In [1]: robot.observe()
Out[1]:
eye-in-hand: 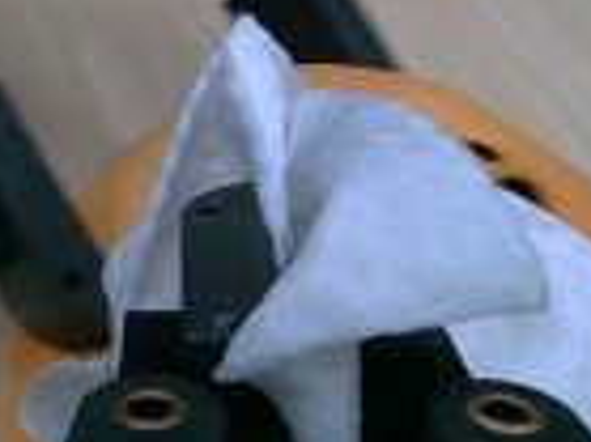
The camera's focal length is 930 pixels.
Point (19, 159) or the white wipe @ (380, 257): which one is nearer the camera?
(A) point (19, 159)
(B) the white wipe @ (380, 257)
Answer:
B
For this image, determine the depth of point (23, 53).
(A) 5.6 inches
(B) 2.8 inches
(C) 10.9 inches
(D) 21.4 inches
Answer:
C
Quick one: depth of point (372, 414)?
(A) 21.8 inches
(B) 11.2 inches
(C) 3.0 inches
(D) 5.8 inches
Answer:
C
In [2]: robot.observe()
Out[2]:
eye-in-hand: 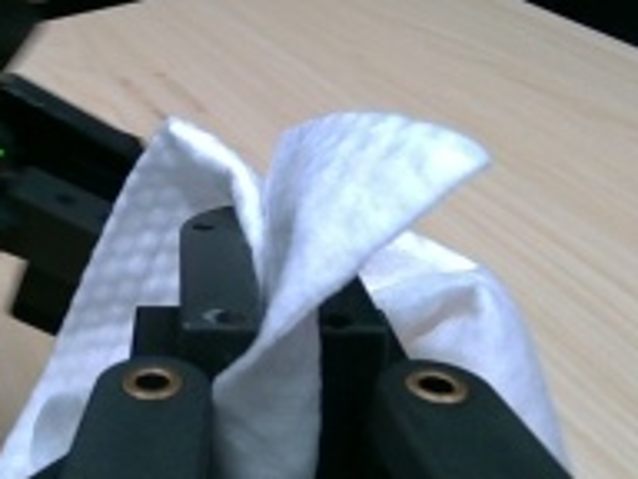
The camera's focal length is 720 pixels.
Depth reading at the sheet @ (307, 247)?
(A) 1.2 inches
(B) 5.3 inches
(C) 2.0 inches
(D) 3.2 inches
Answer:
D
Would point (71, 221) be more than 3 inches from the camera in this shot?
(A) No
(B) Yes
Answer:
B
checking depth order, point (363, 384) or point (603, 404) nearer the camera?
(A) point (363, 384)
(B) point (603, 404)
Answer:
A
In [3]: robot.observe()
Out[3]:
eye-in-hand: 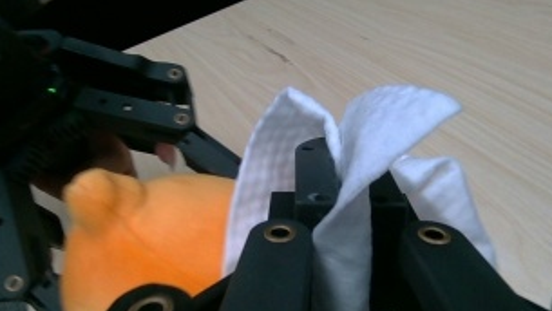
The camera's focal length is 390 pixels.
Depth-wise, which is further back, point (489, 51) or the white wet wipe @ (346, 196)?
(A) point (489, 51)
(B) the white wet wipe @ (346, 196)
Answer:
A
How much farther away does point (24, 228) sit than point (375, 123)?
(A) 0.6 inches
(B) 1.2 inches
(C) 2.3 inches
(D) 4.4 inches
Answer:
C
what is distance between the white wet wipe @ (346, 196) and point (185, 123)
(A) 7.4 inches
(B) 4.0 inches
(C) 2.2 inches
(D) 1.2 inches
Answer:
B
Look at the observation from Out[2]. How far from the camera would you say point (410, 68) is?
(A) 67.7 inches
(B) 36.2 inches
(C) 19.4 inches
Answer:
C
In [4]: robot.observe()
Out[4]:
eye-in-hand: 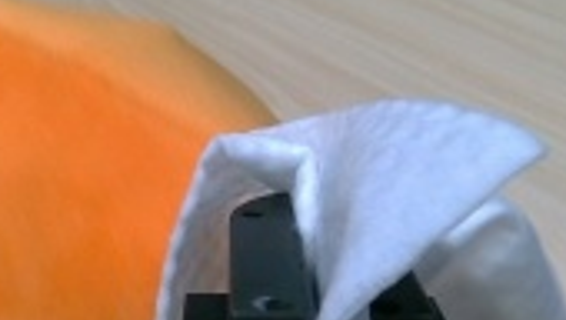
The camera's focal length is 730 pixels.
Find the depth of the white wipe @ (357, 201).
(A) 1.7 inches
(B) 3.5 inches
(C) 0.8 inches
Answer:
B
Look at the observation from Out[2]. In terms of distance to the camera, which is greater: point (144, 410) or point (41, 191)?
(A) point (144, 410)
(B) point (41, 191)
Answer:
B
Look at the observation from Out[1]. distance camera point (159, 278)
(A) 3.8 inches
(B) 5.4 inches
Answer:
A
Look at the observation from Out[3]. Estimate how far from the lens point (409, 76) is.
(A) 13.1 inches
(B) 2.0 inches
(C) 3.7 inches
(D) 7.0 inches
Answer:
A
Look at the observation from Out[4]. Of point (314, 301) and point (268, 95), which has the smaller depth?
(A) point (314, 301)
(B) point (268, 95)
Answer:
A
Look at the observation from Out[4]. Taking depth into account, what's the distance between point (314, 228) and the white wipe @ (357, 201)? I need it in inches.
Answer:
0.3 inches
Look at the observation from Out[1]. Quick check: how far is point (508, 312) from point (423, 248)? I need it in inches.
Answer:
0.4 inches
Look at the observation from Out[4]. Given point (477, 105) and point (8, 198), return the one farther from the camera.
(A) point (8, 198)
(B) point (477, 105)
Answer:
B
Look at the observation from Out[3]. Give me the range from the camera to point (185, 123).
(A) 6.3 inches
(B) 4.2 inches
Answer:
A
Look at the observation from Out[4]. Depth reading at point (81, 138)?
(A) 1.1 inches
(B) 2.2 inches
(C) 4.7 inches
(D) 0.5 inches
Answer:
C
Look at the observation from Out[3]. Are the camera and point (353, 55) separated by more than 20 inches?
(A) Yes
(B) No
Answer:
B
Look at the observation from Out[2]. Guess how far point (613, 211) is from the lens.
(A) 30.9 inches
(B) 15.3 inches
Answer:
B
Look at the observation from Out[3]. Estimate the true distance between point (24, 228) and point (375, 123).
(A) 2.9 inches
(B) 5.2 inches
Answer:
B
